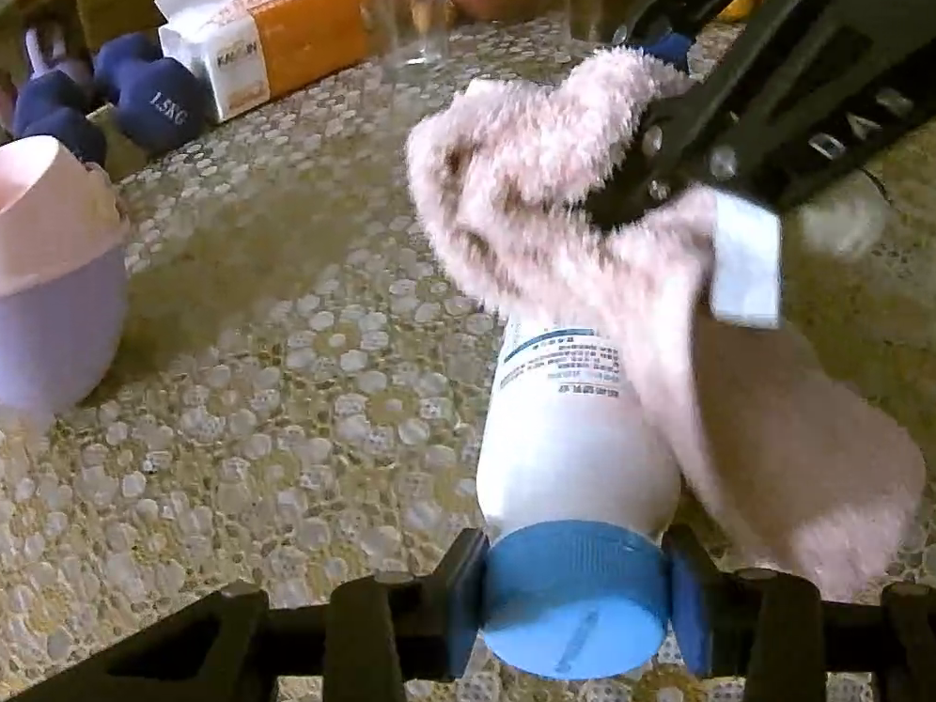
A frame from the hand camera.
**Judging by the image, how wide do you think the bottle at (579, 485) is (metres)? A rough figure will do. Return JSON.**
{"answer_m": 0.04}

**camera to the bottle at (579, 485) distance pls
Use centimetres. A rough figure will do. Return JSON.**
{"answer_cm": 15}

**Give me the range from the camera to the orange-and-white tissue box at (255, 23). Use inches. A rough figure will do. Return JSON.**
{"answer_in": 16}

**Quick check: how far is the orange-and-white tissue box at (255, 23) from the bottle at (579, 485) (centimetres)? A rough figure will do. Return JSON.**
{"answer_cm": 42}

